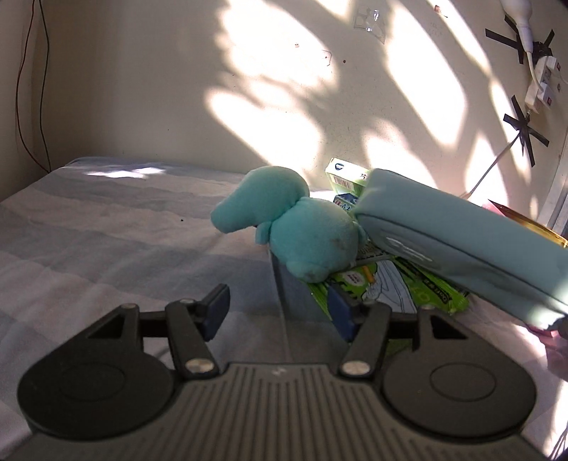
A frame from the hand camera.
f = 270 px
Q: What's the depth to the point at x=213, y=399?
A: 5.0 cm
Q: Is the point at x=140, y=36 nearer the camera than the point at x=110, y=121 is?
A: yes
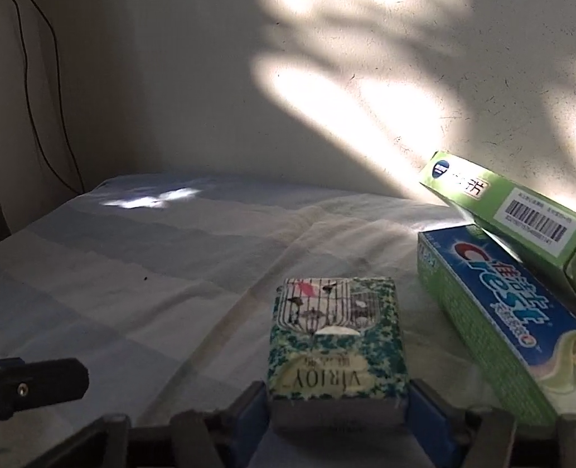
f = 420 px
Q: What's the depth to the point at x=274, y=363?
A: 13.8 cm
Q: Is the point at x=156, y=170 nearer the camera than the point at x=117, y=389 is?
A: no
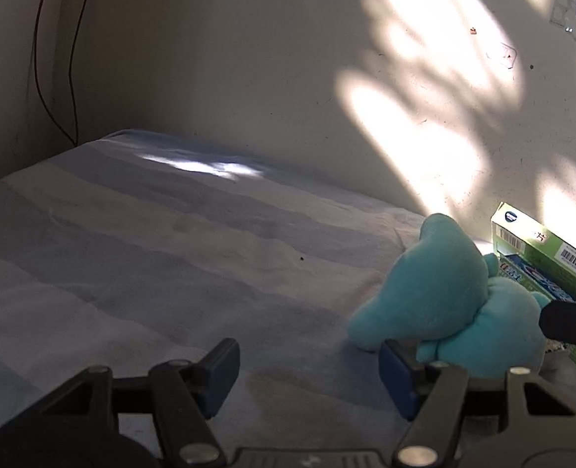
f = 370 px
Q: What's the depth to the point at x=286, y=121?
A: 42.4 cm
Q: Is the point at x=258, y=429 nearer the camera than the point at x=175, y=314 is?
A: yes
